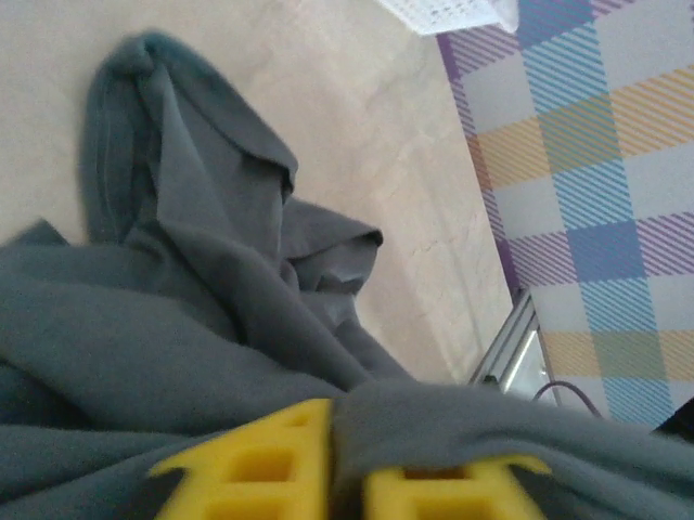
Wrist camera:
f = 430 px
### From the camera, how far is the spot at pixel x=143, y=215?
0.224 m

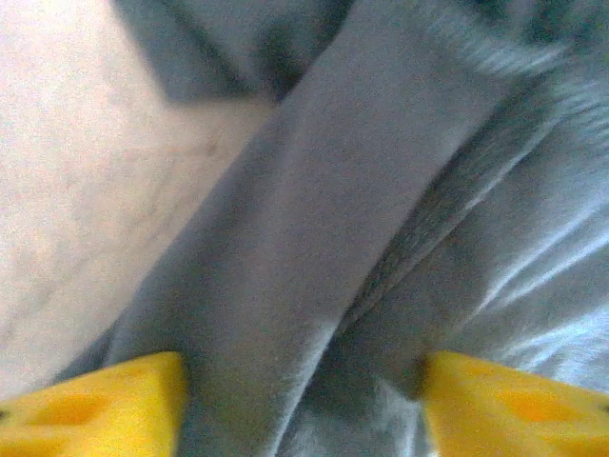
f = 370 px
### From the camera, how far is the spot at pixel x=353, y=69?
0.081 m

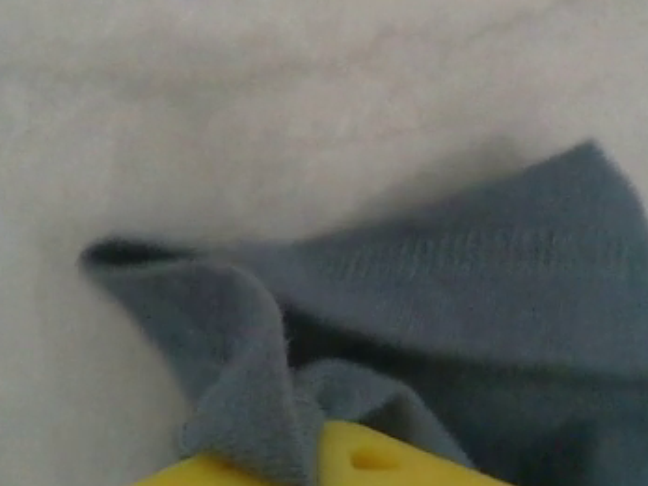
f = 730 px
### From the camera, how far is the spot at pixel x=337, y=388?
0.113 m

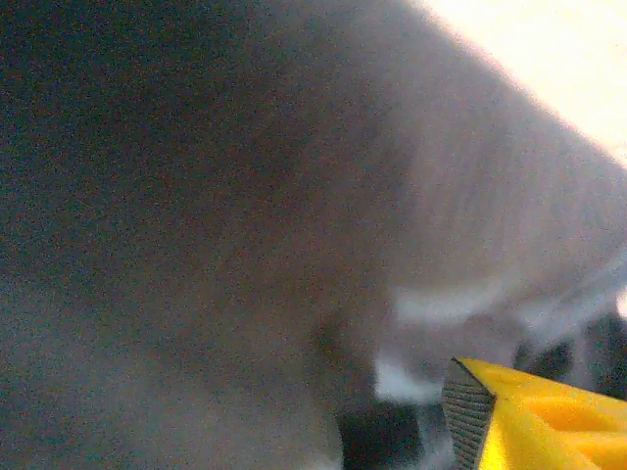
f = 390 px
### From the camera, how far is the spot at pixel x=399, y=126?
0.250 m

